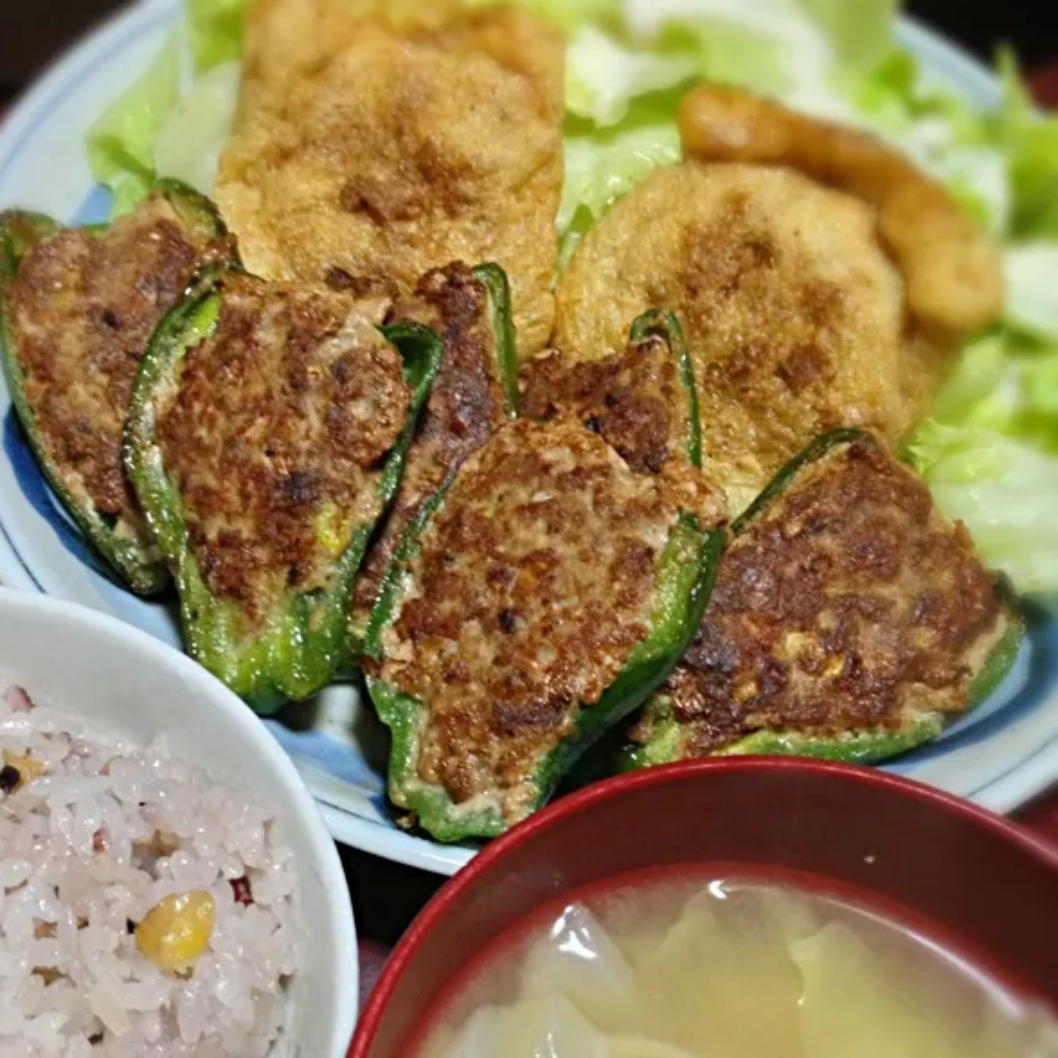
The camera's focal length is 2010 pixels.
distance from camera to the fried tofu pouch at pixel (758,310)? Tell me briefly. Estimated at 0.341 m.
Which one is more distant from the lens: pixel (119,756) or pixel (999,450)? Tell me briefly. pixel (999,450)
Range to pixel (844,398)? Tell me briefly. Roughly 0.338 m.
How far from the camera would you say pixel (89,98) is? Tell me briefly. Estimated at 0.370 m.
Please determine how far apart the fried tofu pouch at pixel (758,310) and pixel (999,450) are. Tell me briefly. About 0.061 m, straight-line.
